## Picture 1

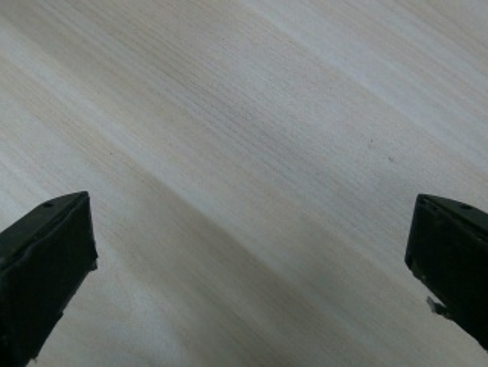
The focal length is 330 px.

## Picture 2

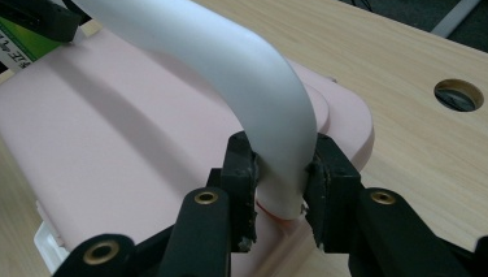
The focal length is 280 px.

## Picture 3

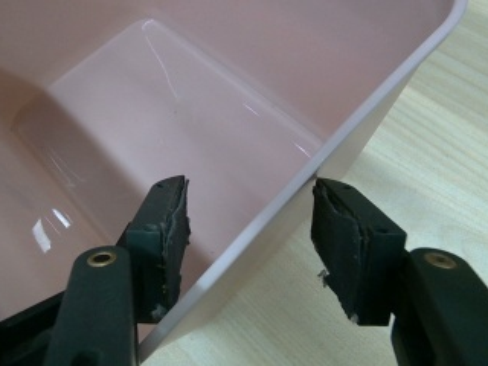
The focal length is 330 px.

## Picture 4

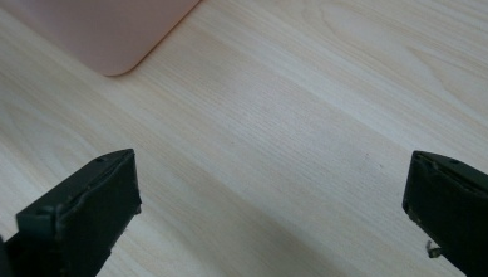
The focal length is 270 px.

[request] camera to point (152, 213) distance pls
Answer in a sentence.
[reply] Relative to the camera, point (152, 213) sits at a depth of 153 millimeters.
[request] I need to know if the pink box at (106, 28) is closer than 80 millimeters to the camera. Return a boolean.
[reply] false
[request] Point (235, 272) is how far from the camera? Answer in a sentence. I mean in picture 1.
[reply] Point (235, 272) lies at roughly 126 millimeters from the camera.
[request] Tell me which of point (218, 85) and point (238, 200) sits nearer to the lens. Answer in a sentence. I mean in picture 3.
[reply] Of point (218, 85) and point (238, 200), nearest the camera position is point (238, 200).
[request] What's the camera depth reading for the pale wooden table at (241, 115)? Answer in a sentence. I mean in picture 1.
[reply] The distance between the camera and the pale wooden table at (241, 115) comes out to 135 millimeters.
